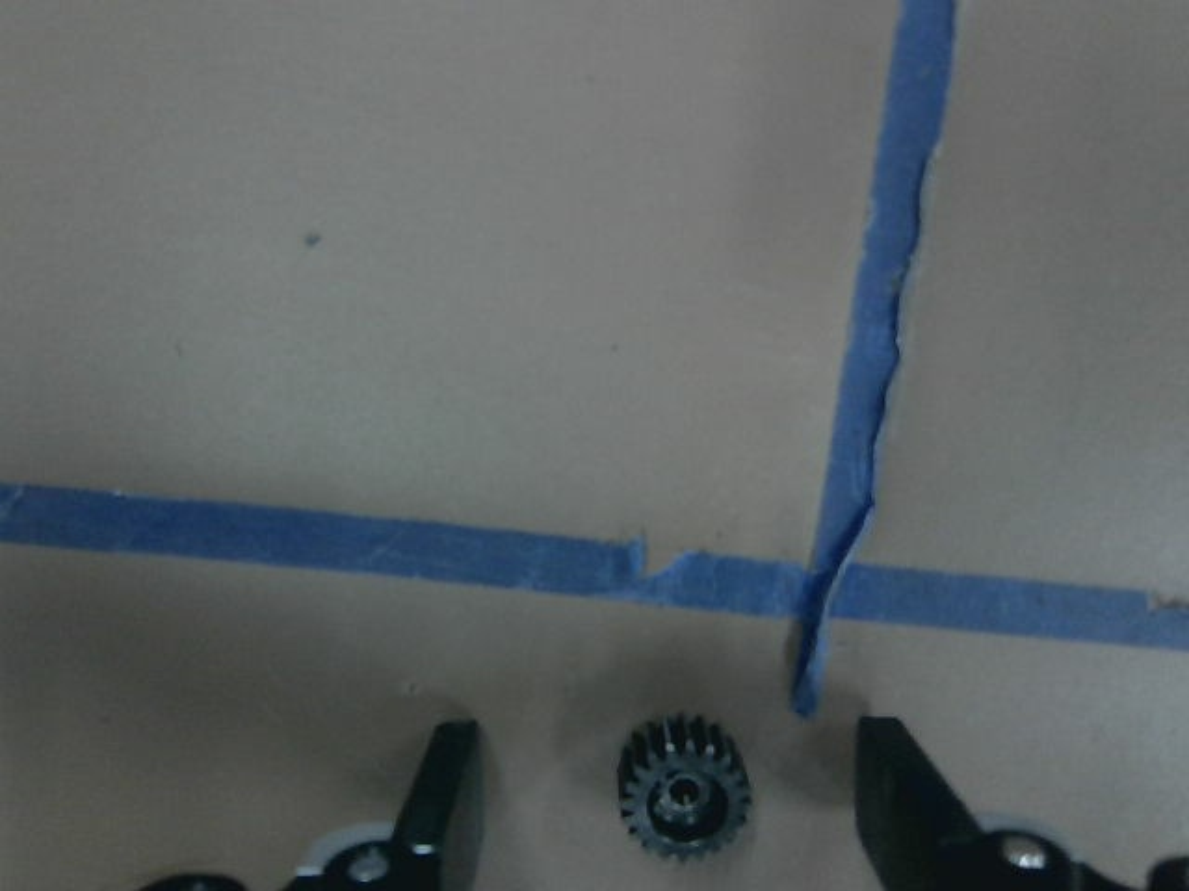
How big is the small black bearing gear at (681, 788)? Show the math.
Actual size ≈ 2.2 cm
Edge pixels: (659, 723), (704, 855)
Size in pixels = √((704 - 659)² + (855 - 723)²) = 139 px
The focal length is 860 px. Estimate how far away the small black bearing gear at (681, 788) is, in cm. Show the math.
Distance from the camera = focal length · actual size / size in pixels = 860 · 2.2 / 139 = 13.6 cm
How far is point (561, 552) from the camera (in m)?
0.146
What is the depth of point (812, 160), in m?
0.138
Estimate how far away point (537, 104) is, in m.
0.136
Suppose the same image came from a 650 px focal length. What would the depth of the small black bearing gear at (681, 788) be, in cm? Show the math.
Distance from the camera = focal length · actual size / size in pixels = 650 · 2.2 / 139 = 10.3 cm
